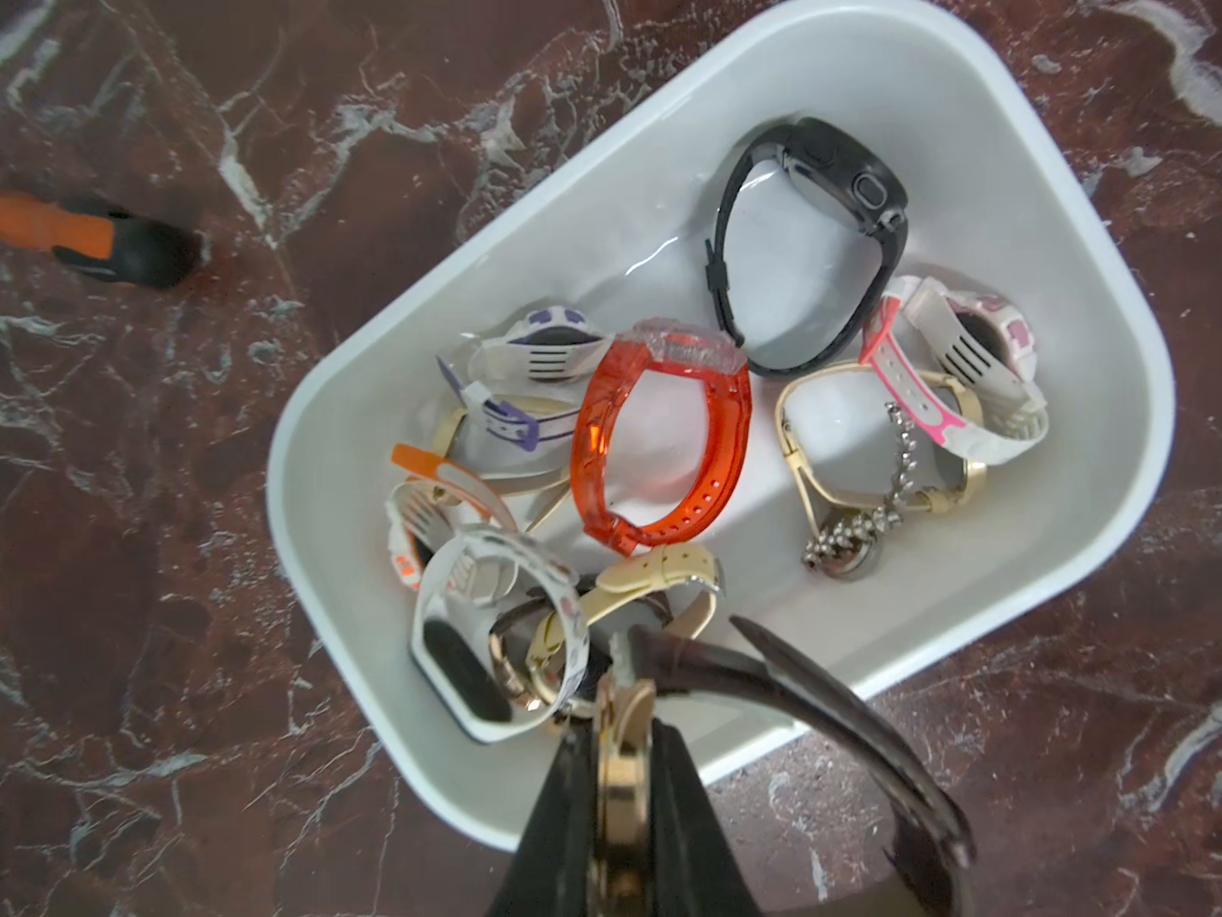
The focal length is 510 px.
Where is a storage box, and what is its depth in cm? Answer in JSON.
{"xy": [882, 68], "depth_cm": 14.3}
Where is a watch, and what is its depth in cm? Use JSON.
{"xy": [674, 348], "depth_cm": 16.5}
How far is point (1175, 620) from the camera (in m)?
0.193
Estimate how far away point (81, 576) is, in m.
0.256
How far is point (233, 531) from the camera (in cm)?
24.3
